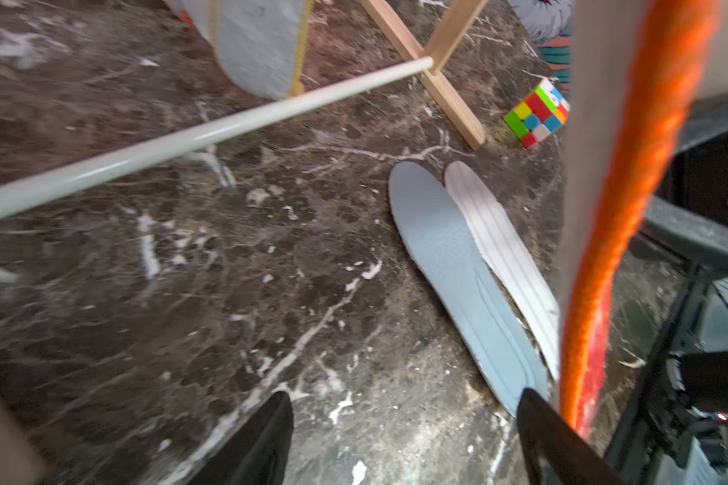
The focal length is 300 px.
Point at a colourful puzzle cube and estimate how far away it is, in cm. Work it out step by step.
Position in the image: (540, 115)
Endpoints: (525, 98), (553, 132)
Apparent span = √((553 - 525)² + (132 - 98)²) = 44 px
True span ≈ 5.6 cm
Depth = focal length · true span / apparent span = 300 · 5.6 / 44 = 38.2 cm
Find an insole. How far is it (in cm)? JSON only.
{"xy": [428, 218], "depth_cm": 29.3}
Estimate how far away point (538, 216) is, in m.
0.392
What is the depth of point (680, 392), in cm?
36.6
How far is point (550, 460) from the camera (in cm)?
7.5
